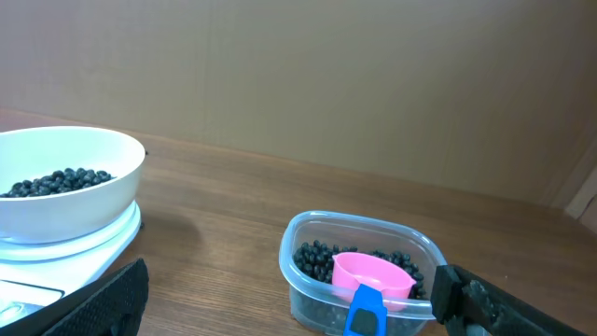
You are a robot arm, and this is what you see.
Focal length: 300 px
**Question:** Along the tool's pointing axis, how far past the tip is the white bowl located at (48, 218)? Reply in plain English.
**Answer:** Still 139 millimeters.

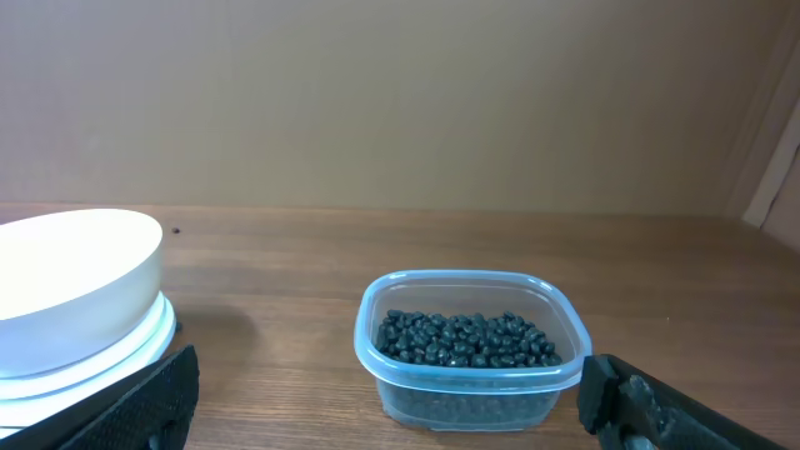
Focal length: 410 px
**Question:** Along the tool's pointing axis, how far past the tip is the white bowl located at (79, 255)? Reply in plain English.
**Answer:** Still 259 millimeters.

